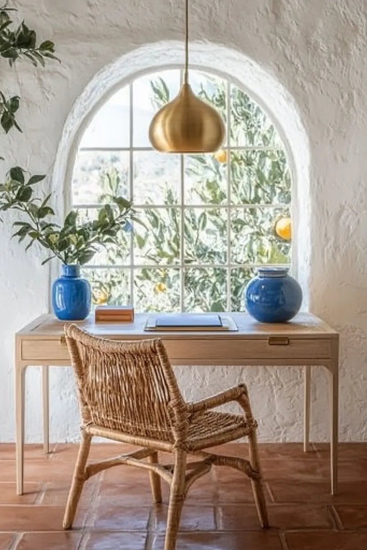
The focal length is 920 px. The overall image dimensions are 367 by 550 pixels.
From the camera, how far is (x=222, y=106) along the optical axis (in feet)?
16.6

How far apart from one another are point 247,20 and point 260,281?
1.37 meters

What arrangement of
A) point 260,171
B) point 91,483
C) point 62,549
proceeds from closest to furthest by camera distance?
point 62,549 → point 91,483 → point 260,171

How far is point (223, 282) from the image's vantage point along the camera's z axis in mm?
5141

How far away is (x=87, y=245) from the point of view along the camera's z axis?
4.50 m

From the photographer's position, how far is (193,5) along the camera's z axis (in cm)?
464

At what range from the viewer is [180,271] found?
16.8ft

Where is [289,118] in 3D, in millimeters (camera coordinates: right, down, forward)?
(565, -834, 4887)

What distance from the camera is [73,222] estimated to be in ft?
14.8

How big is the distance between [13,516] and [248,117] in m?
2.52

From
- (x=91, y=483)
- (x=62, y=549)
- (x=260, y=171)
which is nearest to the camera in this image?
(x=62, y=549)

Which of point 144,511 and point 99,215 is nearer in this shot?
point 144,511

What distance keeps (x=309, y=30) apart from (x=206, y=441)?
2.32m

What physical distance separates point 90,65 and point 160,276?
48.3 inches

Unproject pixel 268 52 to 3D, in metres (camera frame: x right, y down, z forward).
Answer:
(0.43, -1.13, 4.65)

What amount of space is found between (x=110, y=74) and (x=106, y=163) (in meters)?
0.52

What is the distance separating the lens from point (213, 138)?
3.77 meters

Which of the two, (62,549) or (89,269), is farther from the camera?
(89,269)

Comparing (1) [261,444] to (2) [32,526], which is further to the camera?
(1) [261,444]

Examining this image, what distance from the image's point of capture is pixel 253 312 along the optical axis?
432 cm

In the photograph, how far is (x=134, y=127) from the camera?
16.6 ft

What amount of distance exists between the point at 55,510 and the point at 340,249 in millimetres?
1982

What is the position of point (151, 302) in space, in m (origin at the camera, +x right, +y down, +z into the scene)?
(-0.18, 0.15, 5.13)
